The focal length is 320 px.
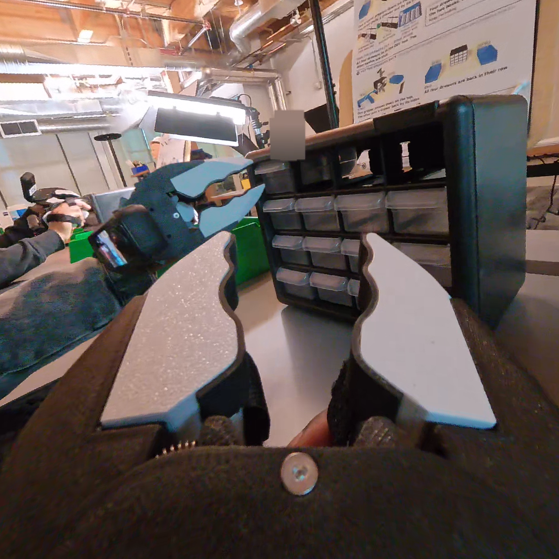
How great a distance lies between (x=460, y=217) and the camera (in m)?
0.22

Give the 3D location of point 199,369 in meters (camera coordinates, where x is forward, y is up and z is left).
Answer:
(0.074, -0.019, 0.017)

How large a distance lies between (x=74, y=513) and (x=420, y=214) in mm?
269

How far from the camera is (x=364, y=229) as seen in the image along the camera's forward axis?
31.0 cm

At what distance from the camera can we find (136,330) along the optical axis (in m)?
0.08

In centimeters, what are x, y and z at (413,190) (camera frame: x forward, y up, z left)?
(24.9, 7.5, -11.2)

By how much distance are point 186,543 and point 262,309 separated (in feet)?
1.39

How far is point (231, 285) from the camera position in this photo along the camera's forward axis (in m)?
0.10

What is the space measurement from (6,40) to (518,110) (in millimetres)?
5235

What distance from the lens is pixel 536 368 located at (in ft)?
0.81

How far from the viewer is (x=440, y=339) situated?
0.08 m

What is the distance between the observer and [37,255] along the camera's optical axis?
2.995ft

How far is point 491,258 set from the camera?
25.7 centimetres

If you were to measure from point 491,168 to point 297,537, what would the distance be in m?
0.28

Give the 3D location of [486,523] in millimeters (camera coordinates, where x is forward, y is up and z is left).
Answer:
(46, -34, -30)

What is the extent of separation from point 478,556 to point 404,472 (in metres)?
0.01

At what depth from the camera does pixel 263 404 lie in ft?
0.92
